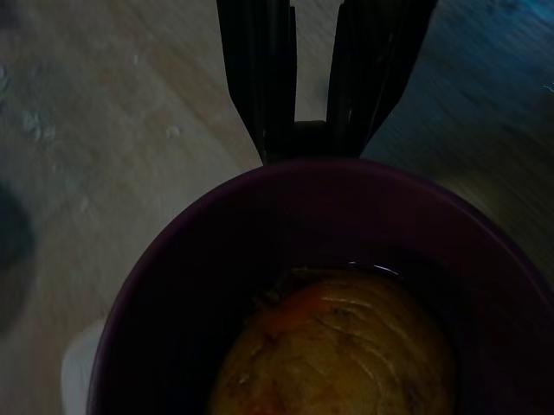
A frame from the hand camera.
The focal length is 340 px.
Q1. What distance is the surface at x=428, y=123 from the camera at?
A1. about 5.8 inches

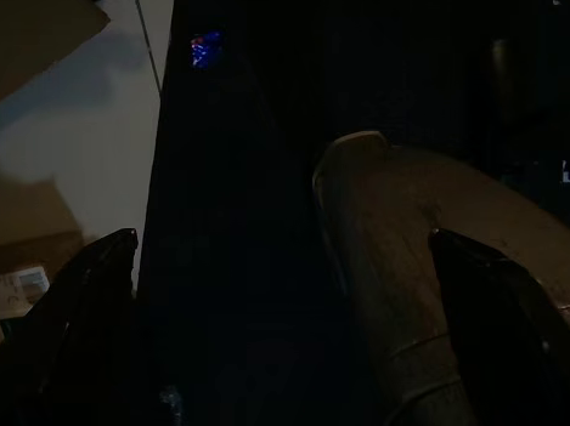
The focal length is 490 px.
Q2. What distance is the surface at x=141, y=11 from the camera at?
A2. about 21.8 inches

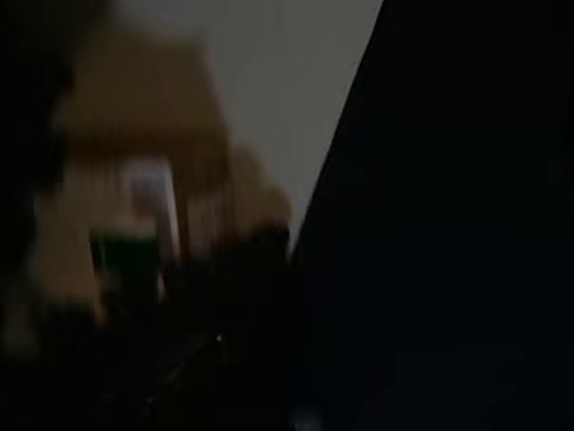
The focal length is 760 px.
Q3. What distance is the surface at x=305, y=179 from the camera at?
A3. about 22.3 inches

